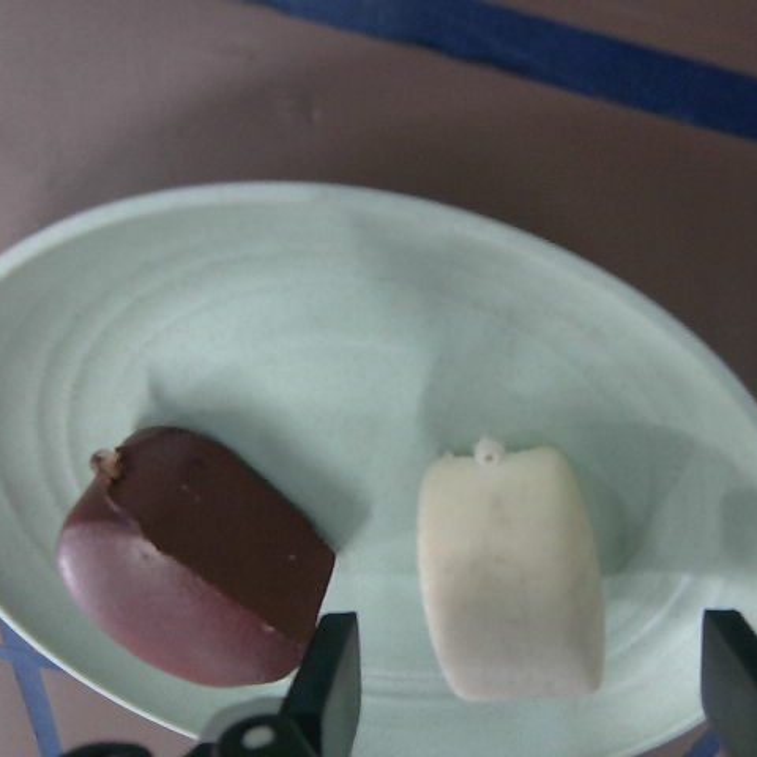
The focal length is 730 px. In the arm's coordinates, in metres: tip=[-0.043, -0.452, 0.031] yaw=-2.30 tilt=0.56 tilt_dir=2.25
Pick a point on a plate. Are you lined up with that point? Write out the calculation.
Plate: pixel (346, 331)
Spot straight below the gripper: (527, 642)
Offset right in the image: about -0.041 m
Offset up in the image: about 0.059 m
Image right, in the arm's axes = (cos(yaw), sin(yaw)) = (cos(-2.30), sin(-2.30)) = (-0.666, -0.746)
Image up, in the arm's axes = (-sin(yaw), cos(yaw)) = (0.746, -0.666)
Move = offset right * image right + offset up * image up = -0.041 * (-0.666, -0.746) + 0.059 * (0.746, -0.666) = (0.071, -0.009) m
Goal = tip + move = (-0.043, -0.452) + (0.071, -0.009) = (0.028, -0.461) m
Length of the move = sqrt(0.071^2 + (-0.009)^2) = 0.072 m
Lined up (within 0.02 m)? 0.072 >= 0.02, so no
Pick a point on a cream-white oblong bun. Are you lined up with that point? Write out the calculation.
Cream-white oblong bun: pixel (507, 548)
Spot straight below the gripper: (527, 642)
Offset right in the image: about -0.005 m
Offset up in the image: about 0.026 m
Image right, in the arm's axes = (cos(yaw), sin(yaw)) = (cos(-2.30), sin(-2.30)) = (-0.666, -0.746)
Image up, in the arm's axes = (-sin(yaw), cos(yaw)) = (0.746, -0.666)
Move = offset right * image right + offset up * image up = -0.005 * (-0.666, -0.746) + 0.026 * (0.746, -0.666) = (0.023, -0.014) m
Goal = tip + move = (-0.043, -0.452) + (0.023, -0.014) = (-0.020, -0.466) m
Length of the move = sqrt(0.023^2 + (-0.014)^2) = 0.027 m
Lined up (within 0.02 m)? 0.027 >= 0.02, so no
